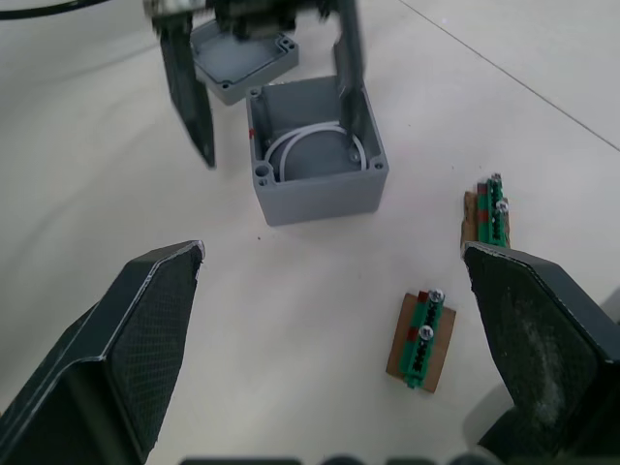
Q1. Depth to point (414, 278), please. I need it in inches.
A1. 8

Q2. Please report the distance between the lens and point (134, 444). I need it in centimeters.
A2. 6

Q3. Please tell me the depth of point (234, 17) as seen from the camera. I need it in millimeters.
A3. 188

